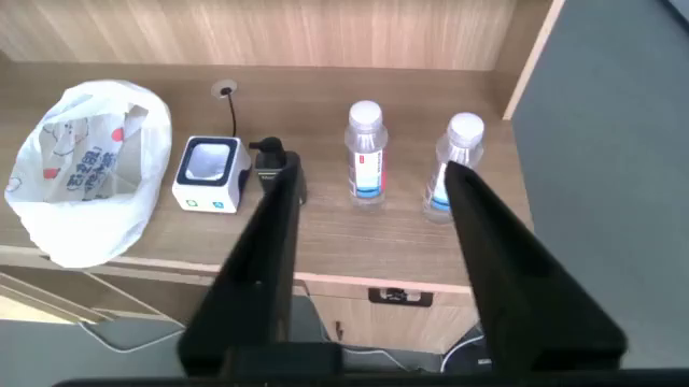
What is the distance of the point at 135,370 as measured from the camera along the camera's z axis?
1.066 meters

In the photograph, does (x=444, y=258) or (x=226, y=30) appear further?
(x=226, y=30)

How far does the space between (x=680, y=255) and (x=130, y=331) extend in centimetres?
194.9

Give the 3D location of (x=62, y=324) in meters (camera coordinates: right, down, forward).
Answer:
(-0.916, 0.438, 1.138)

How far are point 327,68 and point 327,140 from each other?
20.0 cm

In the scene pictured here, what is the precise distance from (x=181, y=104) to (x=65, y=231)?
0.348 m

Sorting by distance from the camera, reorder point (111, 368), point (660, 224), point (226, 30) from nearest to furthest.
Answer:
1. point (226, 30)
2. point (111, 368)
3. point (660, 224)

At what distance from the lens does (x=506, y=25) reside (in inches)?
25.53

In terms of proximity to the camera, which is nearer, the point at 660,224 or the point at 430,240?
the point at 430,240

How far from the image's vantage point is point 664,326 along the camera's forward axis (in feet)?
3.830

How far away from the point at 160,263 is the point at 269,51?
469 millimetres

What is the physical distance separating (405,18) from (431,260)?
1.458 ft

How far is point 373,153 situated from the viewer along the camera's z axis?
45.8 centimetres

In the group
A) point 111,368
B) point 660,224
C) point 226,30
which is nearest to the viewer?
point 226,30

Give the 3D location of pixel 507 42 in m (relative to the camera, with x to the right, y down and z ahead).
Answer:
(0.305, -0.275, 0.643)

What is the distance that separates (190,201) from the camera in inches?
21.96

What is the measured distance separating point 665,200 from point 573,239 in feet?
1.504

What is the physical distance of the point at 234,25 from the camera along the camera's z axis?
688 millimetres

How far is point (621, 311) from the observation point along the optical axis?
119.3cm

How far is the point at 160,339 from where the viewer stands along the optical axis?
1.100 metres

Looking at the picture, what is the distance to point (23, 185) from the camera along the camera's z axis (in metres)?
0.558

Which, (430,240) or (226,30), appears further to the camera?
(226,30)

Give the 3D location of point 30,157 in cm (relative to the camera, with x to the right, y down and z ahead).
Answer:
(-53.7, -5.8, 60.0)
